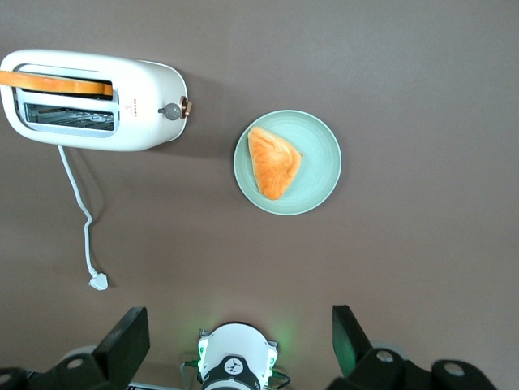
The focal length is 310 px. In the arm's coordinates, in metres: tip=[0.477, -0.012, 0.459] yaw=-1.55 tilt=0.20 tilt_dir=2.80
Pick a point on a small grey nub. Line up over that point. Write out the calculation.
Small grey nub: pixel (171, 111)
Spot straight below the gripper: (274, 152)
Error right in the image ≈ -0.142 m
Error up in the image ≈ 0.078 m
Image right, in the arm's axes = (cos(yaw), sin(yaw)) = (cos(-1.55), sin(-1.55)) = (0.021, -1.000)
Image up, in the arm's axes = (-sin(yaw), cos(yaw)) = (1.000, 0.021)
Move = error right · image right + error up · image up = -0.142 · (0.021, -1.000) + 0.078 · (1.000, 0.021) = (0.075, 0.144) m
Goal = tip + move = (0.477, -0.012) + (0.075, 0.144) = (0.552, 0.132) m
Length of the move = √(0.075² + 0.144²) = 0.162 m
Already lined up (within 0.02 m)? 0.162 ≥ 0.02, so no
